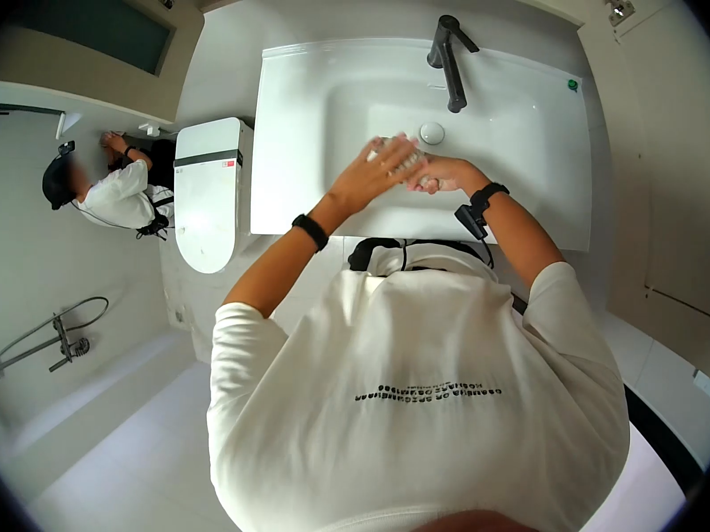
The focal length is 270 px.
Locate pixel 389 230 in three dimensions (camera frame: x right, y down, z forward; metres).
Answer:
(0.079, -0.081, 0.615)

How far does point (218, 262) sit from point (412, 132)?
975 millimetres

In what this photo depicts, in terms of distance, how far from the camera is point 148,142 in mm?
1135

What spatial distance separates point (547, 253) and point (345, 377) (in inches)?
12.58

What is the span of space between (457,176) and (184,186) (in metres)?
1.167

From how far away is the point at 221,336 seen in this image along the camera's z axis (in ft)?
1.072

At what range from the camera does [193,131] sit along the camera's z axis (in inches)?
38.97

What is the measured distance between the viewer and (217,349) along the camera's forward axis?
0.315 metres

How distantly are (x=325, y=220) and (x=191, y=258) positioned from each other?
3.380 ft

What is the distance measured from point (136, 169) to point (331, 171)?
1038mm

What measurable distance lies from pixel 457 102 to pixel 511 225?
9.67 inches

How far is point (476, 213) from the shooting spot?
0.433m

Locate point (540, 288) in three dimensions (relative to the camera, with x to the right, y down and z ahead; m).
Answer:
(0.244, 0.033, 0.299)

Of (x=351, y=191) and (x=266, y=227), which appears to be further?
(x=266, y=227)

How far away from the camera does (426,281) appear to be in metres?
0.399

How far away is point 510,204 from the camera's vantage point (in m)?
0.372

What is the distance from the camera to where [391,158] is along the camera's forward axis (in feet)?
1.398

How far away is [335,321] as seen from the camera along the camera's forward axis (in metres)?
0.378

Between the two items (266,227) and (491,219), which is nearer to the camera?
(491,219)

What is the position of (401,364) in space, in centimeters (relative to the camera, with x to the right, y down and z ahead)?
(4.9, 10.5, 27.7)
